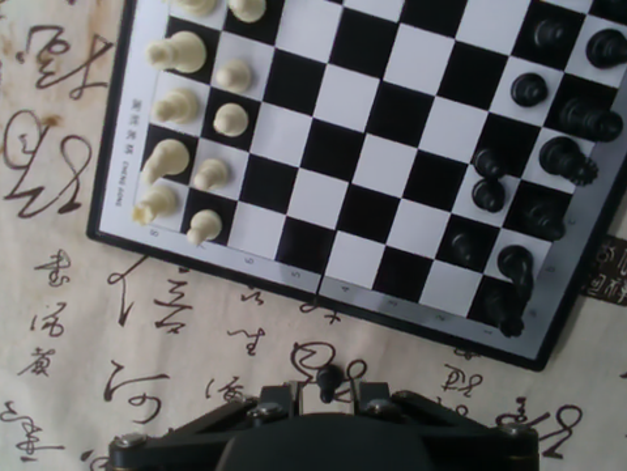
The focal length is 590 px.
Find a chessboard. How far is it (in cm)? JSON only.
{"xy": [370, 151], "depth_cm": 25.0}
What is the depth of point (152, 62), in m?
0.208
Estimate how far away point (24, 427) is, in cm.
32.4
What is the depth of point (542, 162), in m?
0.240
